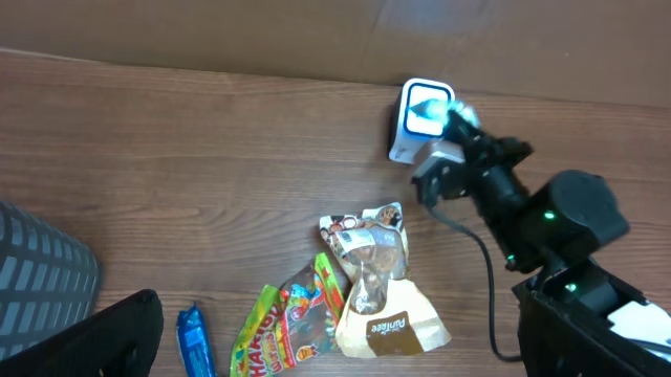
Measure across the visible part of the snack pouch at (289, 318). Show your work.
Physical size ~ 15.6 cm
Endpoints: (235, 343), (341, 295)
Apparent size = sqrt((341 - 235)**2 + (343 - 295)**2) = 116 px
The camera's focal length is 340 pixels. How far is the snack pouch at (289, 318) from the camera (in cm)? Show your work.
Distance from the camera = focal length * physical size / apparent size = 340 * 15.6 / 116 = 45.7 cm
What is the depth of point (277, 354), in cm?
44.1
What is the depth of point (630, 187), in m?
0.656
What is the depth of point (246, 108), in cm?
59.1
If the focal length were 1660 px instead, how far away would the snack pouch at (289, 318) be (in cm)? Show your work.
Distance from the camera = focal length * physical size / apparent size = 1660 * 15.6 / 116 = 223.2 cm
